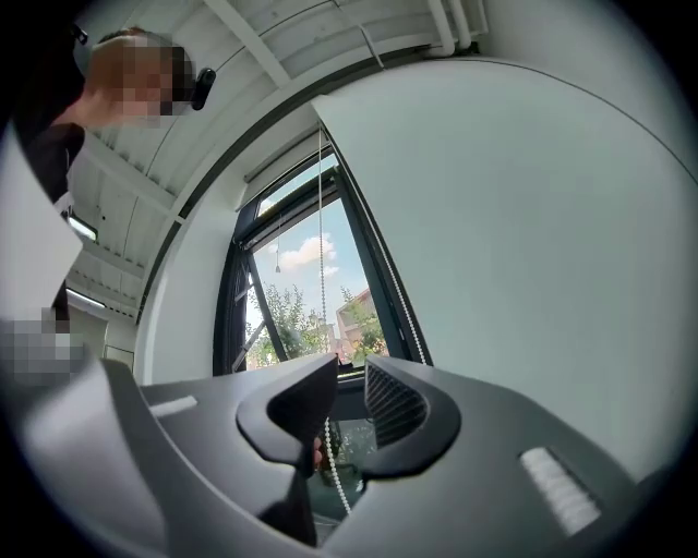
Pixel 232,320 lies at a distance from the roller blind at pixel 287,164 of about 952 mm.
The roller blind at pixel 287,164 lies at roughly 871 mm from the camera.
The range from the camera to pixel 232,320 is 644 mm.
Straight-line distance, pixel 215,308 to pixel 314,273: 491 mm.
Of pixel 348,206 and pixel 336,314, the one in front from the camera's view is pixel 348,206.
